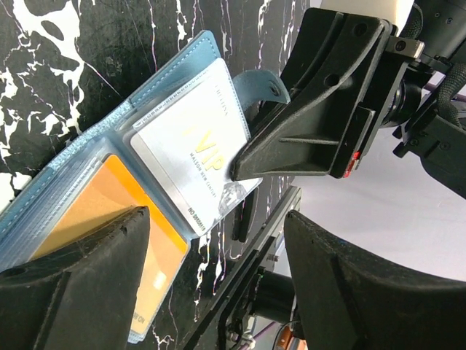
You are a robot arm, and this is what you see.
Query: With columns numbered from the right edge, is the column shift that would bring the orange-gold credit card located at [113, 193] to the centre negative or positive?
Result: negative
Query: If someone wants the gripper to back off from the orange-gold credit card located at [113, 193], which way, right or left, should they move it in the camera's view?
Result: right
Query: With columns numbered from the left edge, is the column shift that would bring the light blue card holder located at [4, 249] to the centre positive or negative?
Result: positive
